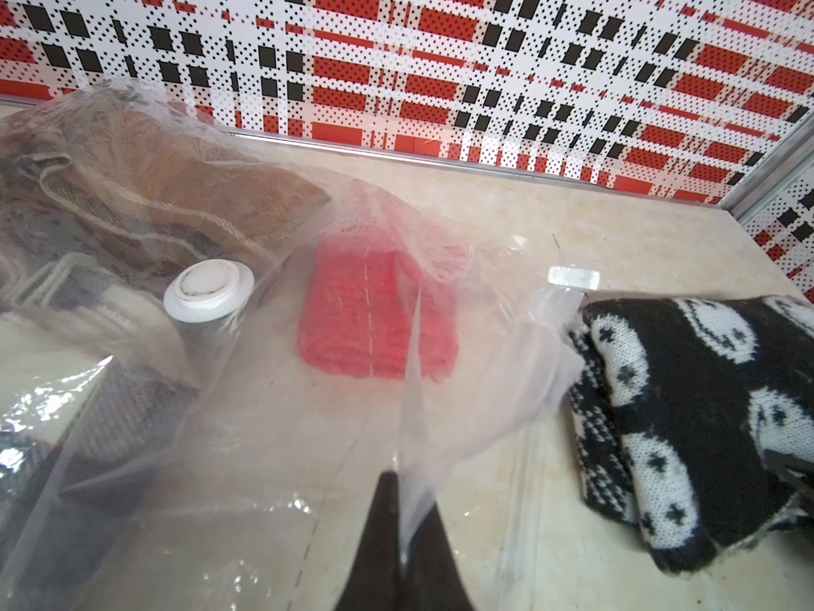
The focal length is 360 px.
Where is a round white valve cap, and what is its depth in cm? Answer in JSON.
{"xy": [210, 290], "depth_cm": 20.9}
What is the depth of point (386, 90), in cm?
46.6
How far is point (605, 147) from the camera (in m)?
0.55
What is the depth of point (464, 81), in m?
0.47
